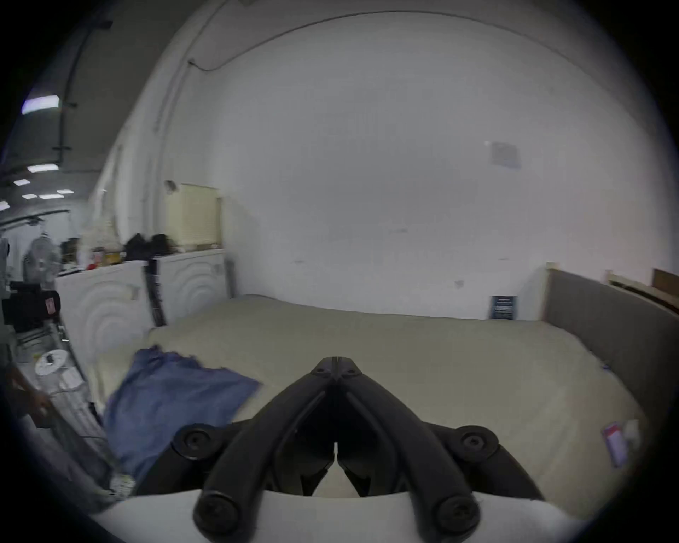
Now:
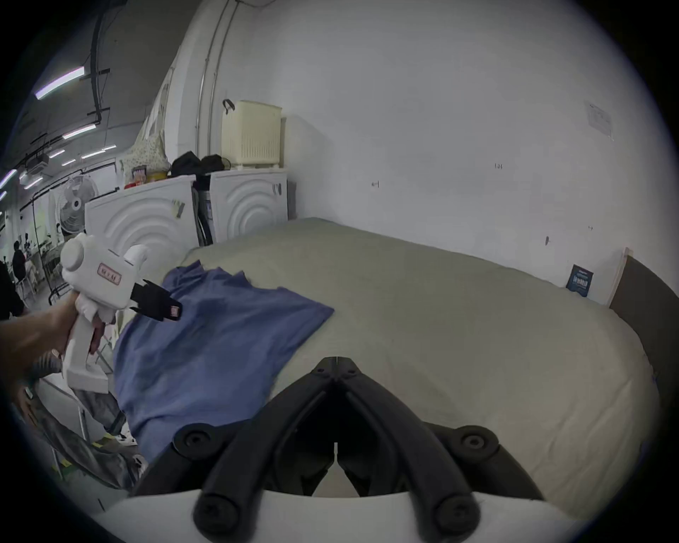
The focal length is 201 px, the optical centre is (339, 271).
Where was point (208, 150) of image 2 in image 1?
[155, 224]
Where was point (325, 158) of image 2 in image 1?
[257, 238]
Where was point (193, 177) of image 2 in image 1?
[144, 262]
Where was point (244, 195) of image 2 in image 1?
[189, 277]
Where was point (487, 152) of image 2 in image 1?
[392, 218]
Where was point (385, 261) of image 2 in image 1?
[306, 333]
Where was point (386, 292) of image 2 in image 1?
[300, 363]
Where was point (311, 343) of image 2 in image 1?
[244, 406]
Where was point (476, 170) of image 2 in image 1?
[384, 237]
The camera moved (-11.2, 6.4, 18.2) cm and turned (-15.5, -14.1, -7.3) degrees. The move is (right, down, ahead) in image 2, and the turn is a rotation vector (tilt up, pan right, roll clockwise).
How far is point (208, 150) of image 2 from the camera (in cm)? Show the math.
In image 1: (155, 224)
Lens distortion: too large to triangulate
Depth by eye ≈ 132.7 cm
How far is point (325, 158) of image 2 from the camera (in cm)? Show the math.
In image 1: (257, 238)
Lens distortion: too large to triangulate
Depth by eye ≈ 117.0 cm
